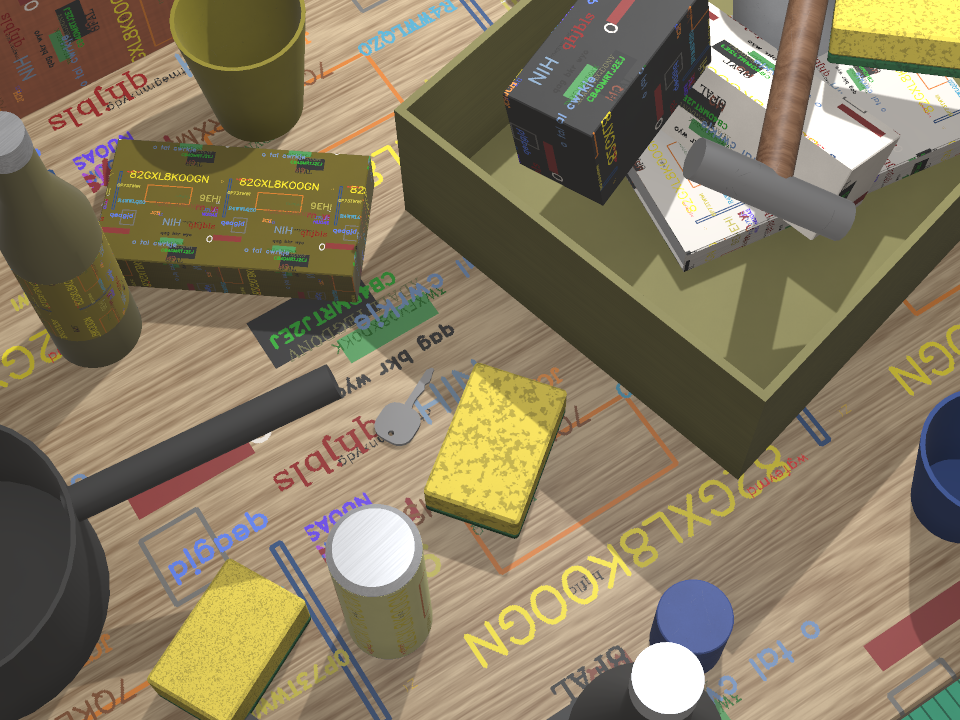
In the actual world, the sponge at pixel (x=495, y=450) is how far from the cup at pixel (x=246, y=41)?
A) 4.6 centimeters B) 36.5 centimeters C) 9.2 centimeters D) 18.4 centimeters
B
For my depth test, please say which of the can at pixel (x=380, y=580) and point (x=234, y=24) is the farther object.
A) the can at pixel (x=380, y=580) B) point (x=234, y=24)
B
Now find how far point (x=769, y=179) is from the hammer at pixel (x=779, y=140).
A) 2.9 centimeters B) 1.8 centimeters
A
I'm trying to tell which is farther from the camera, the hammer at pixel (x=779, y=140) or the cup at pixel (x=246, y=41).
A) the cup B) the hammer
A
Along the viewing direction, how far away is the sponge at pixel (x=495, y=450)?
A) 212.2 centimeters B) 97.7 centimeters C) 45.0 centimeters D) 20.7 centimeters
B
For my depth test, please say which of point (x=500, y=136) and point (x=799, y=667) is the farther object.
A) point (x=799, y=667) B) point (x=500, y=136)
B
